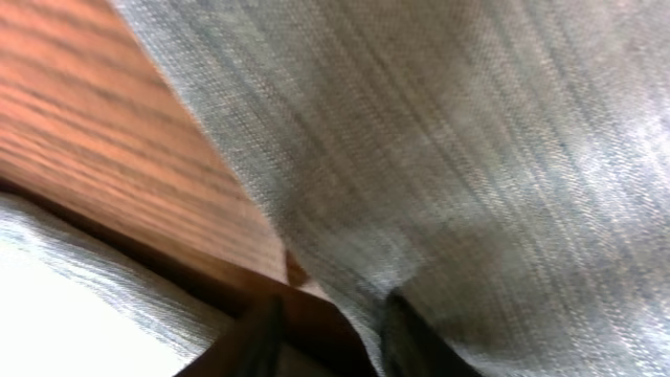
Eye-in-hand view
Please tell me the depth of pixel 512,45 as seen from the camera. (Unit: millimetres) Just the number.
60
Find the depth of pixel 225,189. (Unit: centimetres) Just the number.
9.2
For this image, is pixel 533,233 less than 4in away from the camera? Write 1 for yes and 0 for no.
1
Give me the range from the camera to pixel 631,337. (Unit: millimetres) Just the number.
82
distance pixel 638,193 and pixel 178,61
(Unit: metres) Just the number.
0.101
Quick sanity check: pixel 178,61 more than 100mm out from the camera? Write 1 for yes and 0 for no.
0
